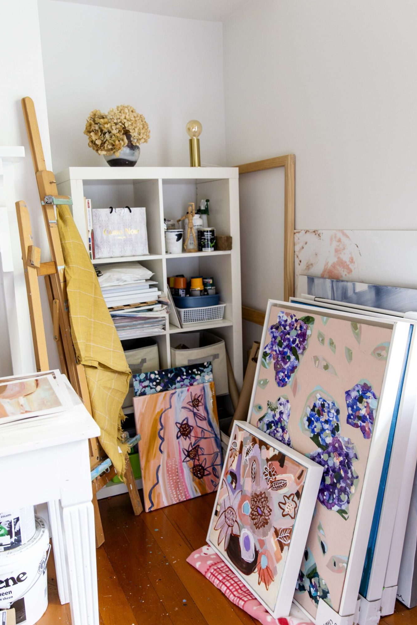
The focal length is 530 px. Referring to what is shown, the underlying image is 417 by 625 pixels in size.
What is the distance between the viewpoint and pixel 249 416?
6.80 feet

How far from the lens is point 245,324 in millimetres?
2838

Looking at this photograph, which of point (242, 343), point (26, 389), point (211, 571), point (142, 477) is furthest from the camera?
point (242, 343)

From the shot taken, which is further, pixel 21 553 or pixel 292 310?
pixel 292 310

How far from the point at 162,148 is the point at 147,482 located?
1.65 metres

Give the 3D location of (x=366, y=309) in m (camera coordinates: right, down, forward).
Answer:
(0.55, -0.01, 1.83)

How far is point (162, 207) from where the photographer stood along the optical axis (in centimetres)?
241

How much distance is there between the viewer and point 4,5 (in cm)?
186

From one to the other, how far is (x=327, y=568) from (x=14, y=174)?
1.73m

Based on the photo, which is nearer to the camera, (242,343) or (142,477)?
(142,477)

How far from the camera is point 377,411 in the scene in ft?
5.05

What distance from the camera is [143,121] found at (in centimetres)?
226

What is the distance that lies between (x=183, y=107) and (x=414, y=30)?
55.2 inches

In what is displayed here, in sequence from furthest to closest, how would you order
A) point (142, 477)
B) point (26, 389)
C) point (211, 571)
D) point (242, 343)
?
1. point (242, 343)
2. point (142, 477)
3. point (211, 571)
4. point (26, 389)

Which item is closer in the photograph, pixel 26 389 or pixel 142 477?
pixel 26 389

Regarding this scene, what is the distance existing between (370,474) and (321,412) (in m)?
0.26

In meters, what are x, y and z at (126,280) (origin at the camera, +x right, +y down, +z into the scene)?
(-0.36, -0.14, 2.34)

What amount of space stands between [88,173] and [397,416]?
4.90 ft

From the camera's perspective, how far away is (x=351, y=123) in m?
1.93

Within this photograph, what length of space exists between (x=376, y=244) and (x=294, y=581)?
3.75 feet

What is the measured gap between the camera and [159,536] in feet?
6.96

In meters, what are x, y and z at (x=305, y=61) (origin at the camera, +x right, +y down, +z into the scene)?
(0.40, -1.03, 2.15)

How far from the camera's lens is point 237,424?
6.78 ft
